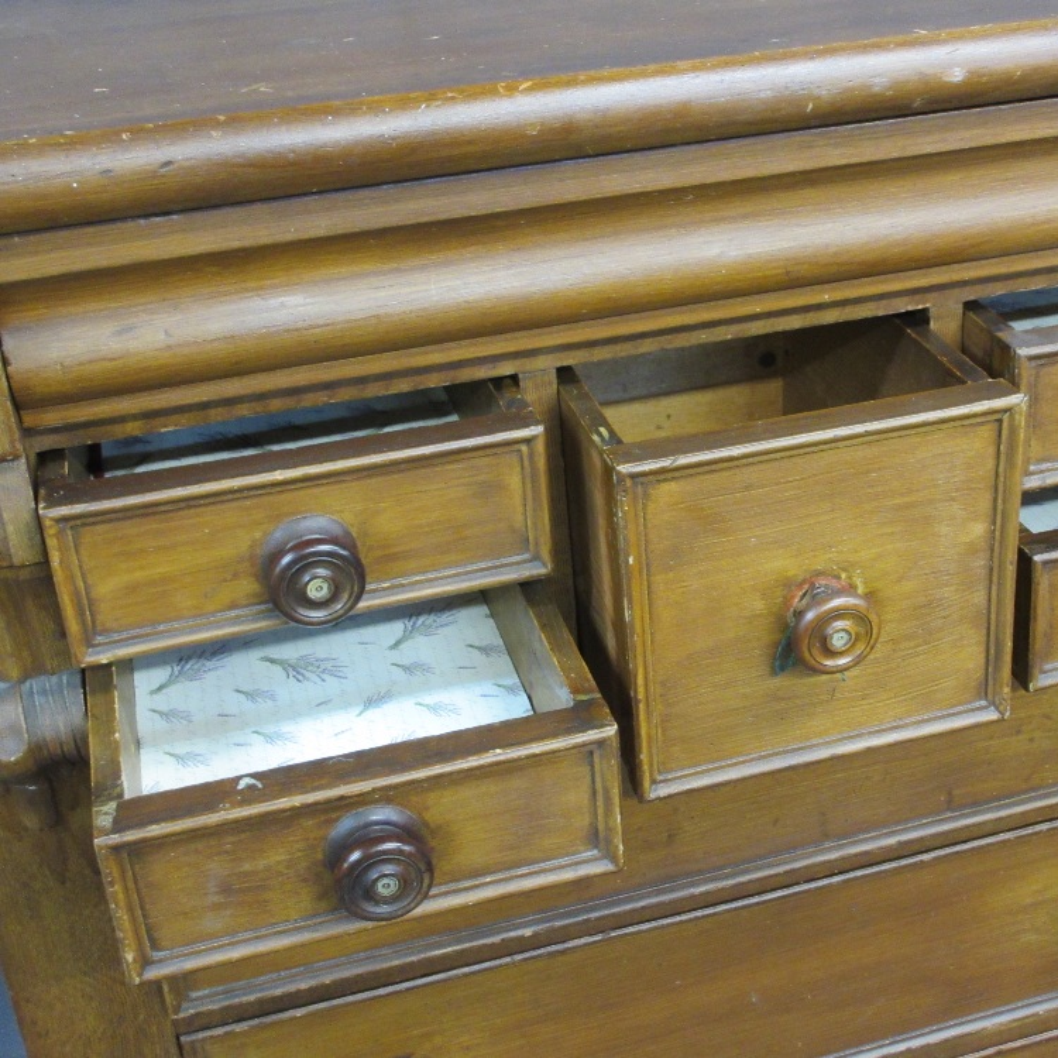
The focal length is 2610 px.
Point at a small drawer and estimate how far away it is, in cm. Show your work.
Position in the image: (347, 779)
Edges: (98, 830), (610, 720)
Apparent size = √((610 - 98)² + (830 - 720)²) = 524 px
Actual size ≈ 30.2 cm
Depth = focal length × actual size / apparent size = 2610 × 30.2 / 524 = 150.4 cm
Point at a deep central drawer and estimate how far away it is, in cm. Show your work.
Position in the image: (792, 543)
Edges: (597, 675), (1016, 395)
Apparent size = √((1016 - 597)² + (675 - 395)²) = 504 px
Actual size ≈ 29.7 cm
Depth = focal length × actual size / apparent size = 2610 × 29.7 / 504 = 153.8 cm
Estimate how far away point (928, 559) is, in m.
1.55
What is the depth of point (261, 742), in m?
1.58
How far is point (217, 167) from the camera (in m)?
1.40
